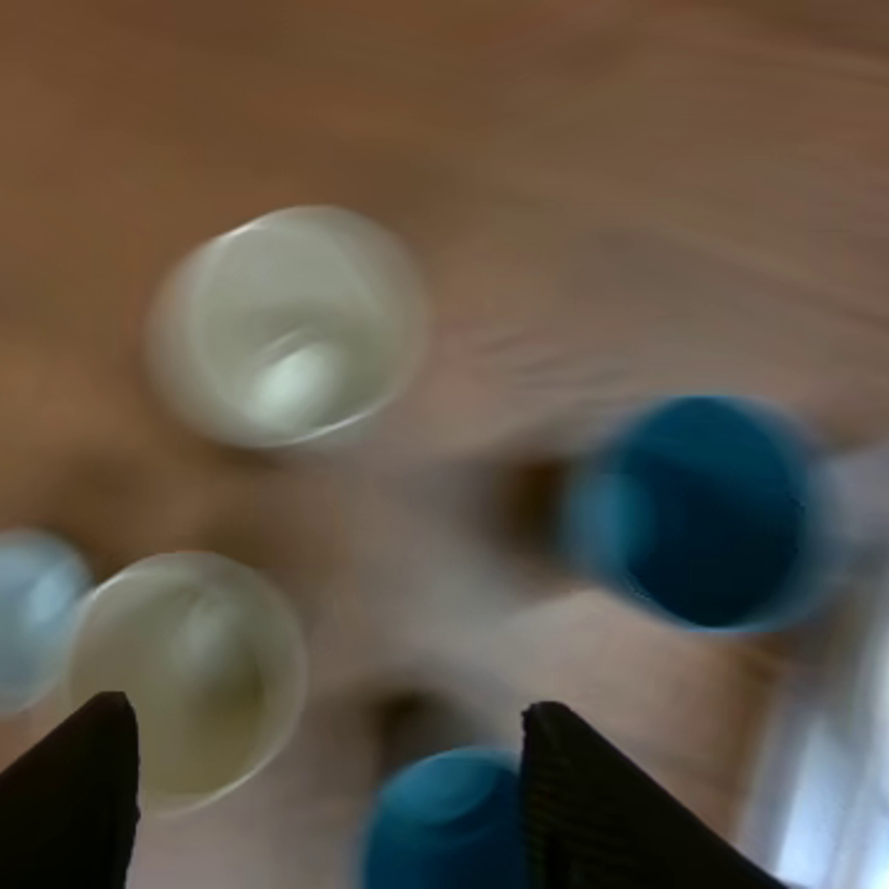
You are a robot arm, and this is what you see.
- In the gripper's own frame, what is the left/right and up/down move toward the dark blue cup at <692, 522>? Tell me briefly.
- Go 146 mm to the right and 99 mm down.
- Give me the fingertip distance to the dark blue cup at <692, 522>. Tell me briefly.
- About 275 mm straight-line.
